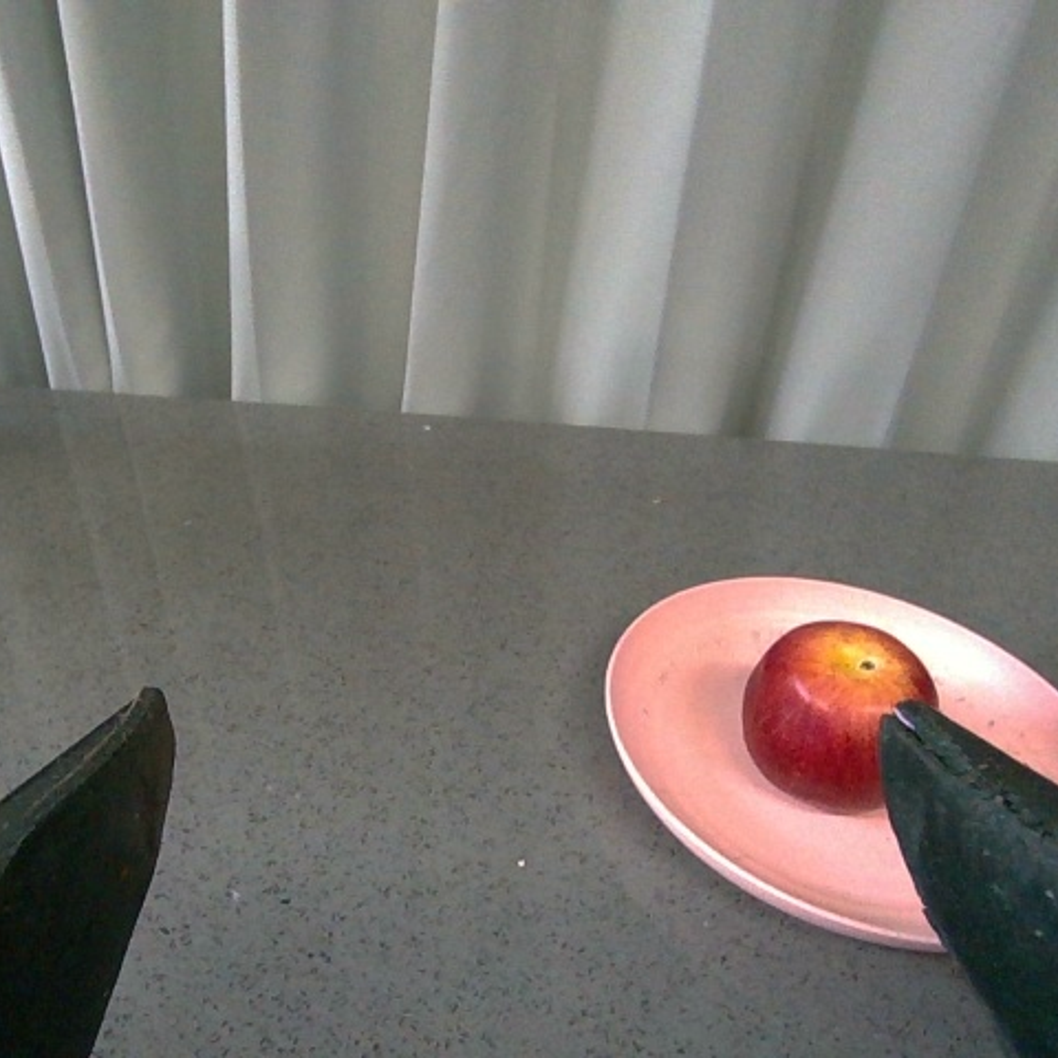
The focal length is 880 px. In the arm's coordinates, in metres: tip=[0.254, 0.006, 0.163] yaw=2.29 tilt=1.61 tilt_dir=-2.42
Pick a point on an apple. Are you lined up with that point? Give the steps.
Apple: at (823, 684)
Spot straight below the gripper: below the picture
Error right in the picture ≈ 0.156 m
Error up in the picture ≈ 0.213 m
Picture right, in the arm's axes = (cos(yaw), sin(yaw)) = (cos(2.29), sin(2.29)) = (-0.659, 0.752)
Picture up, in the arm's axes = (-sin(yaw), cos(yaw)) = (-0.752, -0.659)
Move = error right × picture right + error up × picture up = 0.156 × (-0.659, 0.752) + 0.213 × (-0.752, -0.659) = (-0.263, -0.023) m
Goal = tip + move = (0.254, 0.006) + (-0.263, -0.023) = (-0.009, -0.017) m
Distance to move = √((-0.263)² + (-0.023)²) = 0.264 m
Lined up (within 0.02 m)? 0.264 ≥ 0.02, so no
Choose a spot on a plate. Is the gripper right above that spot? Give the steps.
Plate: at (730, 832)
Spot straight below the gripper: below the picture
Error right in the picture ≈ 0.125 m
Error up in the picture ≈ 0.194 m
Picture right, in the arm's axes = (cos(yaw), sin(yaw)) = (cos(2.29), sin(2.29)) = (-0.659, 0.752)
Picture up, in the arm's axes = (-sin(yaw), cos(yaw)) = (-0.752, -0.659)
Move = error right × picture right + error up × picture up = 0.125 × (-0.659, 0.752) + 0.194 × (-0.752, -0.659) = (-0.228, -0.034) m
Goal = tip + move = (0.254, 0.006) + (-0.228, -0.034) = (0.026, -0.028) m
Distance to move = √((-0.228)² + (-0.034)²) = 0.231 m
Lined up (within 0.02 m)? 0.231 ≥ 0.02, so no
